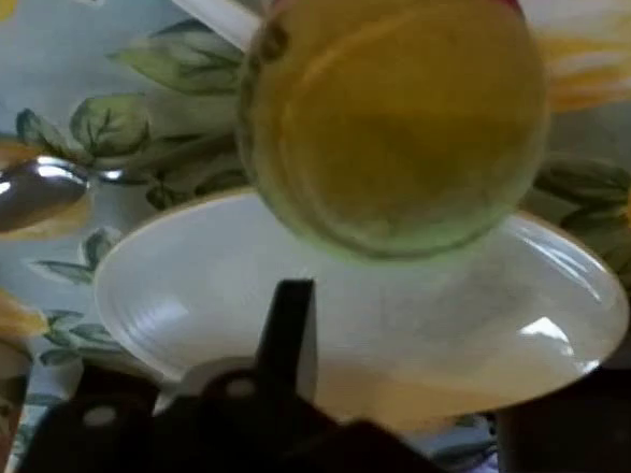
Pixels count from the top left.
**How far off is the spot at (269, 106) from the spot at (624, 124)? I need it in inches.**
5.9in.

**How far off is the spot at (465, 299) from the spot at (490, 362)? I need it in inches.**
2.1in.

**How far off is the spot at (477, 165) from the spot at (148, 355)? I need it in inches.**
11.3in.

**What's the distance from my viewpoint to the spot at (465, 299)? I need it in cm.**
33.7cm.

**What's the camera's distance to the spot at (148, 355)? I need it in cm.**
39.3cm.

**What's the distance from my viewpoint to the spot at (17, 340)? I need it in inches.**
17.4in.

